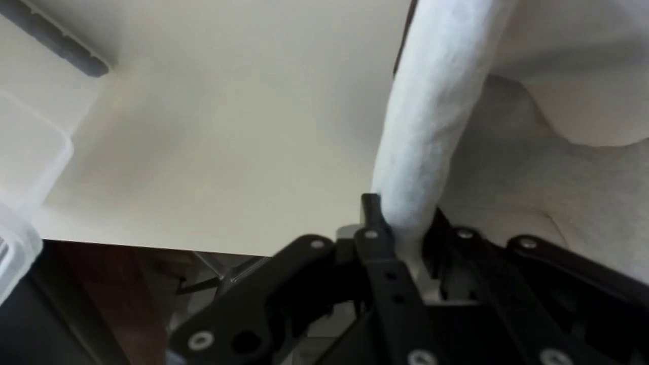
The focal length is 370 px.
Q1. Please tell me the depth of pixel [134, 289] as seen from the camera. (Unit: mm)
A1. About 1388 mm

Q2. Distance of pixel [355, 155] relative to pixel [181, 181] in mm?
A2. About 118 mm

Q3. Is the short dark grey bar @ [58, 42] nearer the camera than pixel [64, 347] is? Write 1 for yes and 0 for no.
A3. 1

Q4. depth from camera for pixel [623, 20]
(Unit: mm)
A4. About 160 mm

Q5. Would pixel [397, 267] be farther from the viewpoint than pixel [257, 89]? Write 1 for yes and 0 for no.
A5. 0

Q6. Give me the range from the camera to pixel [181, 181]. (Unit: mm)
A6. About 250 mm

